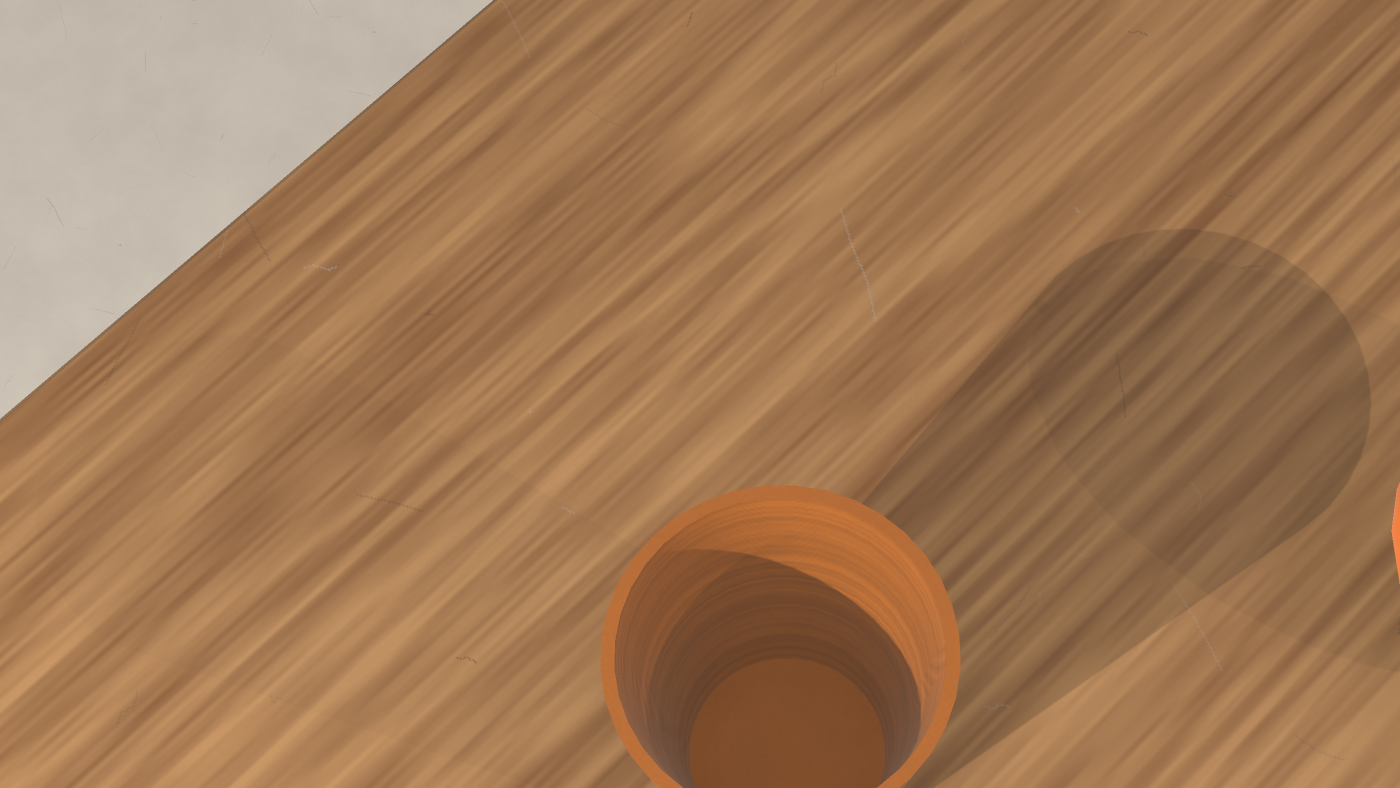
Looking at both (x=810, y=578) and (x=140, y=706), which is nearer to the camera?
(x=810, y=578)

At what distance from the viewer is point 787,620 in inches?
23.30

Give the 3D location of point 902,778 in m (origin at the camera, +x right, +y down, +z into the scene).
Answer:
(0.042, 0.080, 0.514)

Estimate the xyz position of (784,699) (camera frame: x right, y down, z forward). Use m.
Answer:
(0.021, 0.075, 0.606)

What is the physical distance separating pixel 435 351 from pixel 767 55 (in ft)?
0.407

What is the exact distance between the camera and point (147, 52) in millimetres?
1432

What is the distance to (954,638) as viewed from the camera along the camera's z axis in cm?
52.5

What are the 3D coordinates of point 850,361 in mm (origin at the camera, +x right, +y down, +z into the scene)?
(39, -8, 645)

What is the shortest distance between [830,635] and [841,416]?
0.069m

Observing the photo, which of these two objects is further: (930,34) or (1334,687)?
(930,34)

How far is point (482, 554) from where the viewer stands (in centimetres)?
62.9

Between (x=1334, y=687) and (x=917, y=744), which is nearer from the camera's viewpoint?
(x=917, y=744)

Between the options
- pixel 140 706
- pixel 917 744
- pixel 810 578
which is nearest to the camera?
pixel 917 744

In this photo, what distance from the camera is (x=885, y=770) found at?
594 millimetres

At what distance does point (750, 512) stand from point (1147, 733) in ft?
0.418

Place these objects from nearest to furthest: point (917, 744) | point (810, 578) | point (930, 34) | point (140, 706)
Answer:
1. point (917, 744)
2. point (810, 578)
3. point (140, 706)
4. point (930, 34)

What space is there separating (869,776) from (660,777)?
9.6 centimetres

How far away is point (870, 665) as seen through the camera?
59.0cm

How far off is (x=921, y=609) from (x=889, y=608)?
20mm

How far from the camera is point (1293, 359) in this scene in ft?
2.095

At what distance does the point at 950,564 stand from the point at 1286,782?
0.097 m

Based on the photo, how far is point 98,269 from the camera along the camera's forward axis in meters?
1.379

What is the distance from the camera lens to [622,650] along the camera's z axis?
53.5 cm
